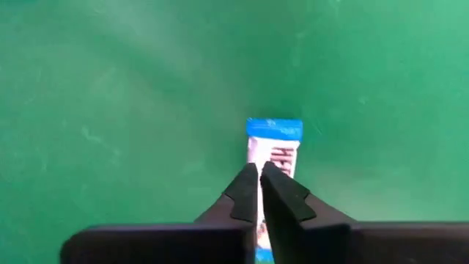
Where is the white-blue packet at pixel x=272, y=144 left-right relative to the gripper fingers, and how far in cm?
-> 1.0 cm right
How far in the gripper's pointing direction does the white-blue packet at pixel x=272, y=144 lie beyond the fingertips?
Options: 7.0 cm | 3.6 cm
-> 3.6 cm
